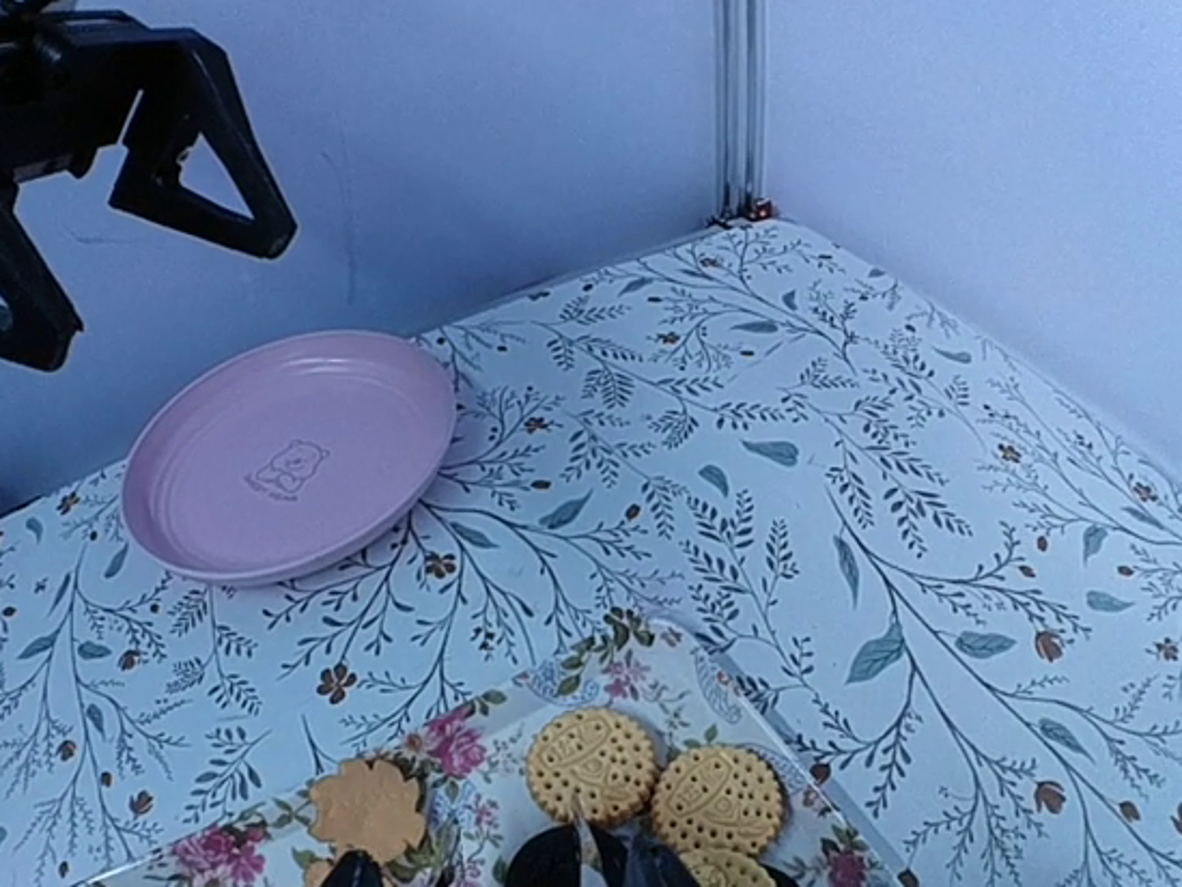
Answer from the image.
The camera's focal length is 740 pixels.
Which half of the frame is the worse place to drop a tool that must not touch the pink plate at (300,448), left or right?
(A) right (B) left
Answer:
B
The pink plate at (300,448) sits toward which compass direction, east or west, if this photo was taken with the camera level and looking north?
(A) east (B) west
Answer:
B
